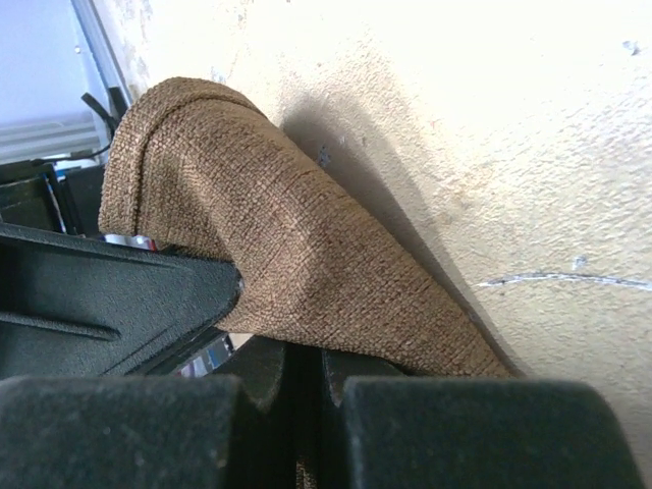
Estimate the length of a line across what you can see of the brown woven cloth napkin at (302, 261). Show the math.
Actual span ≈ 4.2 cm
Endpoints: (243, 333), (354, 201)
Span in the image = √((354 - 243)² + (333 - 201)²) = 172 px
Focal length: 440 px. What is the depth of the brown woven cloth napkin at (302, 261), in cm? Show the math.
Distance = focal length · actual span / span in the image = 440 · 4.2 / 172 = 10.7 cm
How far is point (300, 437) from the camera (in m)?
0.09
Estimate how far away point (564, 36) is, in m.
0.06
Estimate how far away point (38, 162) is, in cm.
35.9
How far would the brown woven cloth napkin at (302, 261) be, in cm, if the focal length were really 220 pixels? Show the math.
Distance = focal length · actual span / span in the image = 220 · 4.2 / 172 = 5.4 cm
